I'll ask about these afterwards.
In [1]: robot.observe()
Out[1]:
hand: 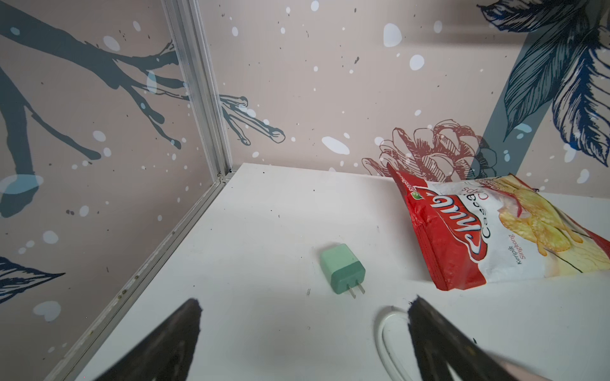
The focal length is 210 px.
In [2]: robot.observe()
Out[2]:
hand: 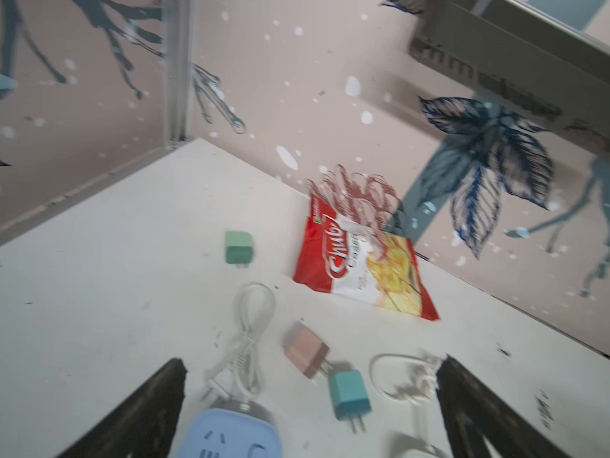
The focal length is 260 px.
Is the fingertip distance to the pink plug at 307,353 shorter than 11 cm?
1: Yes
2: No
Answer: 2
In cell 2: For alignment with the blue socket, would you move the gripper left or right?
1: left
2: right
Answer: 1
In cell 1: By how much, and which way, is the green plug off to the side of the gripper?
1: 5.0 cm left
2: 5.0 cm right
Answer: 2
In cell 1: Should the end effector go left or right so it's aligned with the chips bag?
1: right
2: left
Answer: 1
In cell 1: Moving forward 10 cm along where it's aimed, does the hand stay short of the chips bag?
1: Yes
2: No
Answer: 1
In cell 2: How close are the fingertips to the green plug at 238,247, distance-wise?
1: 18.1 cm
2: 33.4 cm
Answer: 2
